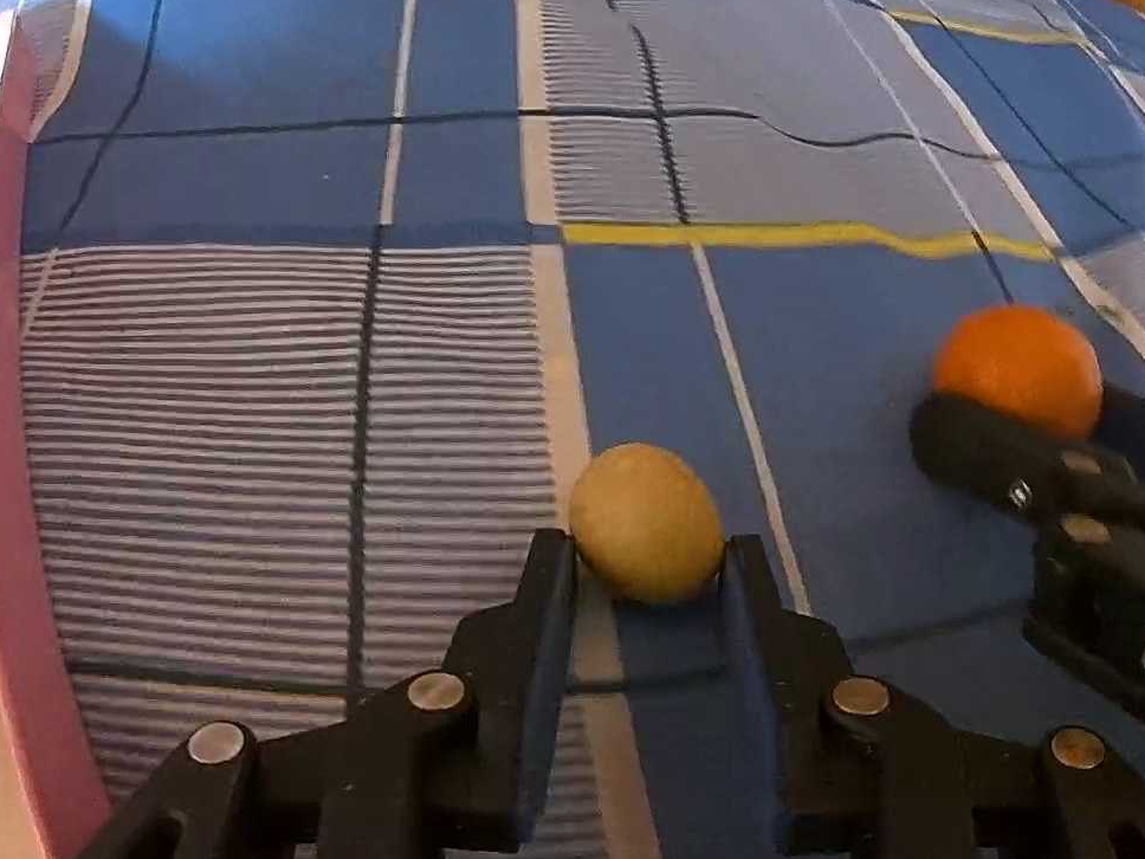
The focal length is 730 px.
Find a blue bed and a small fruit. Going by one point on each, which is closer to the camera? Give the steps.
Blue bed: pixel (271, 354), depth ≈ 14.1 cm
Small fruit: pixel (646, 540), depth ≈ 11.2 cm
Depths: 11.2 < 14.1
Closer: small fruit
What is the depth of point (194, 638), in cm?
10.1
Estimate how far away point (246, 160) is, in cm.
17.5
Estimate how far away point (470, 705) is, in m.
0.075
